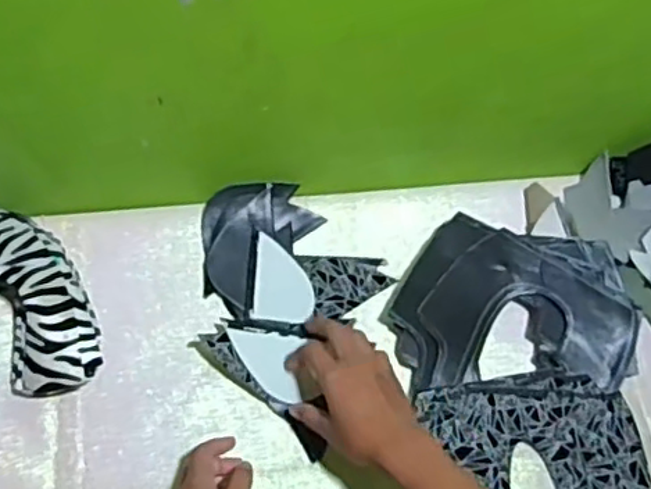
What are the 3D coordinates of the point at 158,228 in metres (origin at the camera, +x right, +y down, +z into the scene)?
(-0.169, -0.016, 0.791)

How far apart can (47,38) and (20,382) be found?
0.30 meters

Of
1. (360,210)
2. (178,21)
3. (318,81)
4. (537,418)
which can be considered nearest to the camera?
(178,21)

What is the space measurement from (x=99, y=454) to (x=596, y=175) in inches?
22.05

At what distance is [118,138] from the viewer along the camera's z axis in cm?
69.1

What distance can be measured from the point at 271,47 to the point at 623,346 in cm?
42.5

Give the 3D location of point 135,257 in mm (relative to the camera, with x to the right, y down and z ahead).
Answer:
(-190, 13, 776)

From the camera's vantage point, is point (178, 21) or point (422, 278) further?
point (422, 278)

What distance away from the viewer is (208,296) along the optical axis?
0.76 metres

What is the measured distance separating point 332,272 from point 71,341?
25.0 cm

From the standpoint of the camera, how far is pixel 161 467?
68.8cm

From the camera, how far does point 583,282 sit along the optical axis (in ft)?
2.49

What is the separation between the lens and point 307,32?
59.8 cm

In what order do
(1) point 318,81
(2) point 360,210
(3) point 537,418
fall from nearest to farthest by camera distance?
(1) point 318,81, (3) point 537,418, (2) point 360,210

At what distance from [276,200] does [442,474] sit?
1.110 feet

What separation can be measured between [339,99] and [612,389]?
1.190 feet

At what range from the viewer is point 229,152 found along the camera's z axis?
0.73 meters

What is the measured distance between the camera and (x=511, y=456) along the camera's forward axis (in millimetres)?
705

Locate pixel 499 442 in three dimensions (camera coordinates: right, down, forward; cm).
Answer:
(15.4, 17.6, 70.5)

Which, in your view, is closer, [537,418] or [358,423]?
[358,423]

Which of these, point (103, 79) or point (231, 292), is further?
point (231, 292)

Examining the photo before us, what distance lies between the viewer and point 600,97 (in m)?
0.75

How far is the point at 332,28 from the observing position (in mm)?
592
